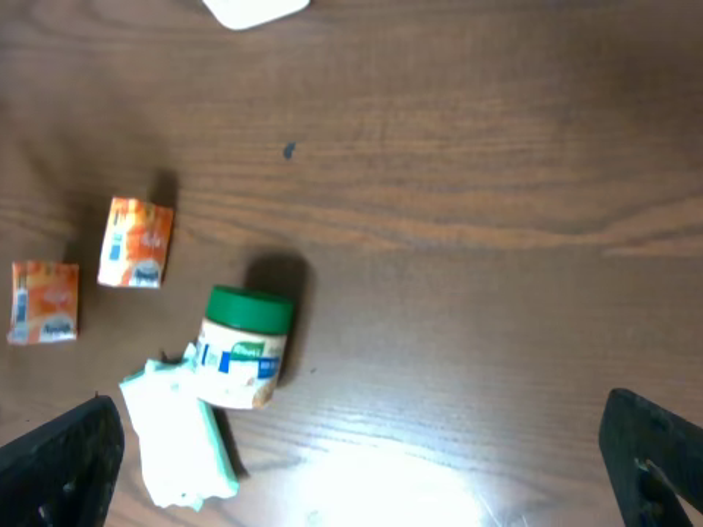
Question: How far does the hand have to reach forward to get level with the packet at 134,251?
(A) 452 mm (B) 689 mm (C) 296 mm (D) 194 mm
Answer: (C) 296 mm

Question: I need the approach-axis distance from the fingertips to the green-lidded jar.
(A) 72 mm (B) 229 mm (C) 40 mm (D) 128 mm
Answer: (B) 229 mm

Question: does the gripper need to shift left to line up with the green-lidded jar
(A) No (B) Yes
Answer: (B) Yes

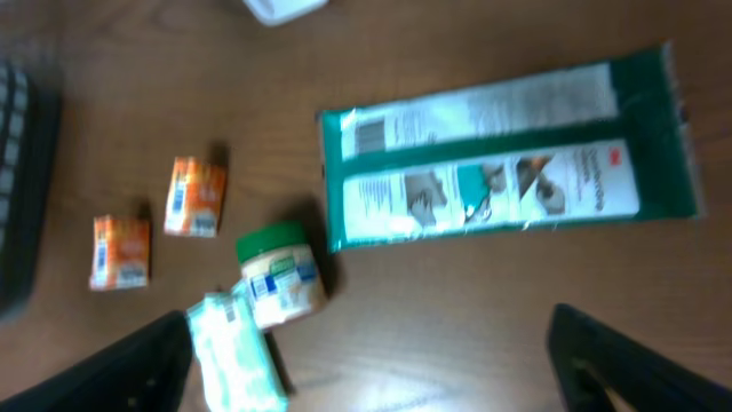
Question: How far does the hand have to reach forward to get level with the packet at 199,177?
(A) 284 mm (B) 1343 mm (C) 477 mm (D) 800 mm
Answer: (A) 284 mm

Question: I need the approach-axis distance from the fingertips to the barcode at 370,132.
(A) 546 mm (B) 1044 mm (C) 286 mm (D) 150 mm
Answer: (C) 286 mm

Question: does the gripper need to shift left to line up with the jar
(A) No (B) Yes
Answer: (B) Yes

